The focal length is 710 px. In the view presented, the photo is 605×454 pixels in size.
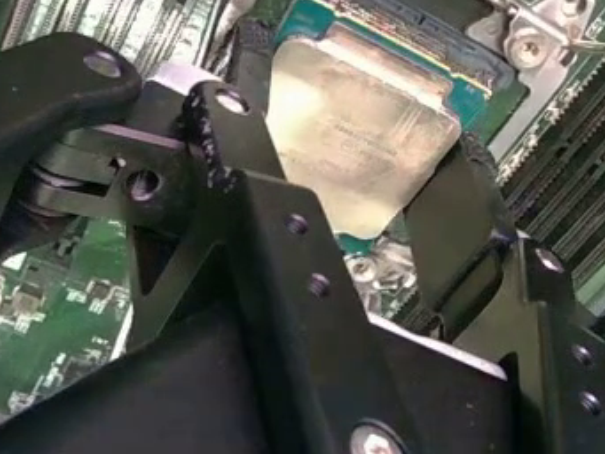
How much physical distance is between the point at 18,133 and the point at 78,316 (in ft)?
0.416

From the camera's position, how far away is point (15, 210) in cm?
9.5

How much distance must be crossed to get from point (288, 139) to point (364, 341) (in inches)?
2.95

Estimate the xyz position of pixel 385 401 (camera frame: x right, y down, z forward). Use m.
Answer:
(0.008, 0.017, 0.069)

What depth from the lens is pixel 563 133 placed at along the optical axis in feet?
0.538

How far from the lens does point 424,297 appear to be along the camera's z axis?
13.5 centimetres

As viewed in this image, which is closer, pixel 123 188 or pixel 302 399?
pixel 302 399

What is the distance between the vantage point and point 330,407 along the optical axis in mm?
65

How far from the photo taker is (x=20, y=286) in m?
0.194

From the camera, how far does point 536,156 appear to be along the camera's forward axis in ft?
0.562

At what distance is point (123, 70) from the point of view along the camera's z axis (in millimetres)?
104

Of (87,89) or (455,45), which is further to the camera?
(455,45)

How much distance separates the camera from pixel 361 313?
0.079 m

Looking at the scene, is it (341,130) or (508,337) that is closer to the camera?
(508,337)

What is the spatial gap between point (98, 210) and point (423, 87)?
70mm

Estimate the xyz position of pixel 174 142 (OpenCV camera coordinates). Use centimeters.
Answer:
(-1.9, -1.3, 10.5)

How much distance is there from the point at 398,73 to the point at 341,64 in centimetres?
1.2
